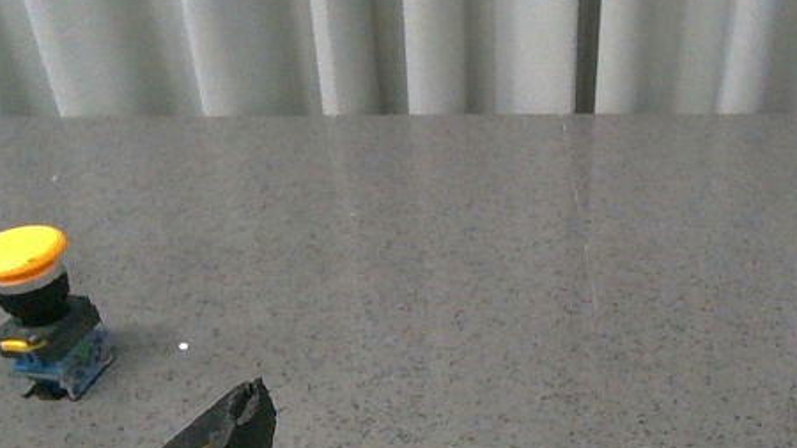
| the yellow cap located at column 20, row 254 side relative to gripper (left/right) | Left. |
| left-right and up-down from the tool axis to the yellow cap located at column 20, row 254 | 20.6 centimeters to the left, then 8.6 centimeters down. |
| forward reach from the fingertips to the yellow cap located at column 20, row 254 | 18.1 centimeters. |
